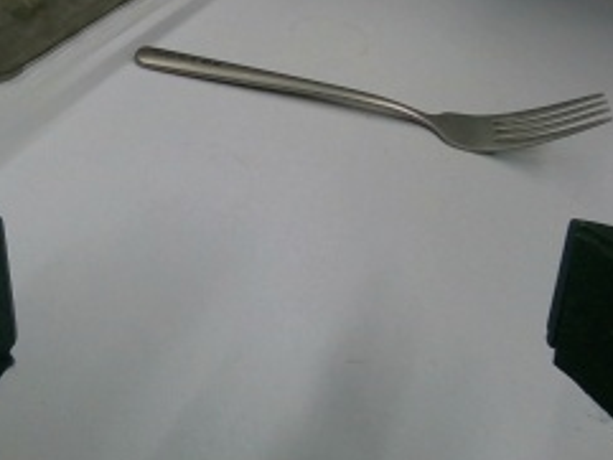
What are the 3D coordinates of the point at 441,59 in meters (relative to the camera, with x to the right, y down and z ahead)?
(0.066, -0.085, 0.281)

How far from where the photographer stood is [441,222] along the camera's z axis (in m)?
0.208

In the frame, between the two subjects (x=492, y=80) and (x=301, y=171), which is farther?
(x=492, y=80)

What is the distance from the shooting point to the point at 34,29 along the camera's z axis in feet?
0.694

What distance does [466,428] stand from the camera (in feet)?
0.520

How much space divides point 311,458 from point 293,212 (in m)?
0.083

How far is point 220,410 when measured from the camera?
14.6cm

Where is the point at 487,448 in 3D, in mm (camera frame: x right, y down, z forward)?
(47, 58, 156)

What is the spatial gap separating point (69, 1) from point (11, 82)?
45 mm

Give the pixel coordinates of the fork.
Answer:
(375, 102)

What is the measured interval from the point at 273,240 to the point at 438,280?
56 mm

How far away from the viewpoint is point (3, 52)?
203mm

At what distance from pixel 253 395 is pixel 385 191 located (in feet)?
0.313

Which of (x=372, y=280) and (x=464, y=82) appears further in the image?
(x=464, y=82)

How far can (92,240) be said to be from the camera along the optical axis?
0.561 feet

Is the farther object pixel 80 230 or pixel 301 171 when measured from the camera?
pixel 301 171

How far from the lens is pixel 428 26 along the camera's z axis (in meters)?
0.301

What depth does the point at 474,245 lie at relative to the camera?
20.4 centimetres
